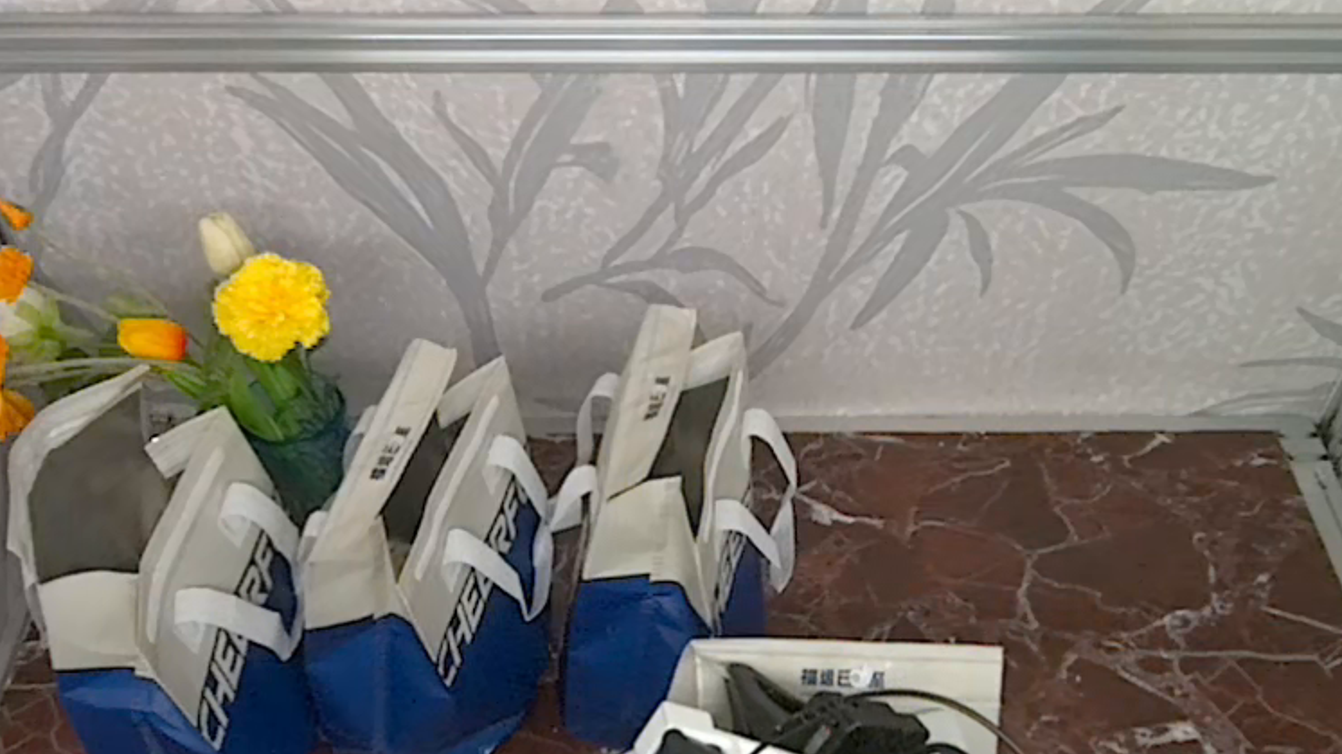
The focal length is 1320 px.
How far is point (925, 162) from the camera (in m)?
1.069
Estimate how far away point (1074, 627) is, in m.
1.098
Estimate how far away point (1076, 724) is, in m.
1.032
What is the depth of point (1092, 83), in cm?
101.8
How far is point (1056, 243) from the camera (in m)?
1.133
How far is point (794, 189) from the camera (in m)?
1.088
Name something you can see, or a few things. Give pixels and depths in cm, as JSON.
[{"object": "artificial flower bouquet", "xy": [13, 344], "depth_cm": 92.8}, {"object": "blue glass vase", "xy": [299, 420], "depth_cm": 99.6}]
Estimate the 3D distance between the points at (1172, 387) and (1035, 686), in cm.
37.8
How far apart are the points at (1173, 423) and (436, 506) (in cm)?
76.5
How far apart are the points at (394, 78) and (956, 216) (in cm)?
46.9
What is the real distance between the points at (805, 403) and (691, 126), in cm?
31.0
